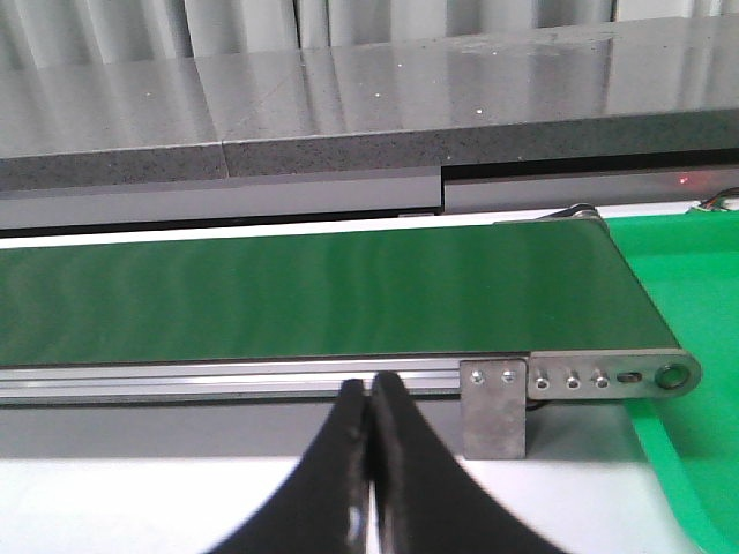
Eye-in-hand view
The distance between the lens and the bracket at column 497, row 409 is 29.5 cm.
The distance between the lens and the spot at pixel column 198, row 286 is 37.1 cm.
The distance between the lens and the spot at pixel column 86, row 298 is 37.2 cm.
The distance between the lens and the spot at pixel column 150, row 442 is 34.7 cm.
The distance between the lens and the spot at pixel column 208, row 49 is 110.8 cm.
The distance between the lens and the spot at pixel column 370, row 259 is 38.2 cm.
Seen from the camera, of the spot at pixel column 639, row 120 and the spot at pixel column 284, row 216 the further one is the spot at pixel column 284, row 216.
